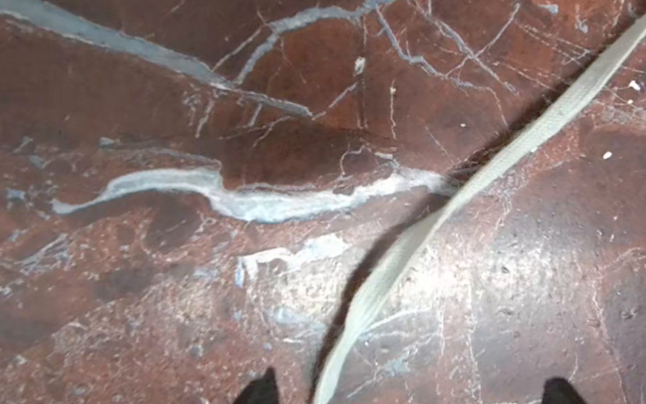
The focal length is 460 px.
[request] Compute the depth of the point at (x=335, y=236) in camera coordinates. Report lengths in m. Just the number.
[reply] 0.159
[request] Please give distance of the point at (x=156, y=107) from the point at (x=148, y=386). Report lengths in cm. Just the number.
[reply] 8.6
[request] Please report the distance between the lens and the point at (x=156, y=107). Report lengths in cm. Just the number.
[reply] 14.4
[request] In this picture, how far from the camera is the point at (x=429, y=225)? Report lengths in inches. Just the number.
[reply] 6.3
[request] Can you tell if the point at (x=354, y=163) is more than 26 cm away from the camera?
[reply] no
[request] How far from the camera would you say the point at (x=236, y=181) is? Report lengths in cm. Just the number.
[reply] 15.2
